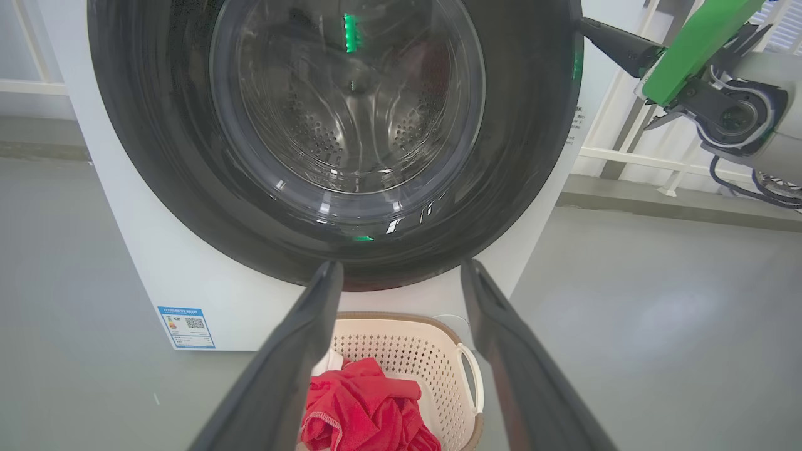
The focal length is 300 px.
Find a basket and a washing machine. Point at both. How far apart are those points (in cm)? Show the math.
Basket: at (416, 348), depth ≈ 52.7 cm
Washing machine: at (352, 132), depth ≈ 38.7 cm
Gap in the image plane ≈ 34.7 cm
Depth gap = 52.7 - 38.7 = 14.0 cm
Total distance = √(gap in the image plane² + depth gap²) = √(34.7² + 14.0²) = 37.4 cm
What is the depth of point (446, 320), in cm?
53.7
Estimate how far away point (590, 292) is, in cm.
83.8
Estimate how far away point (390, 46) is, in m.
0.323
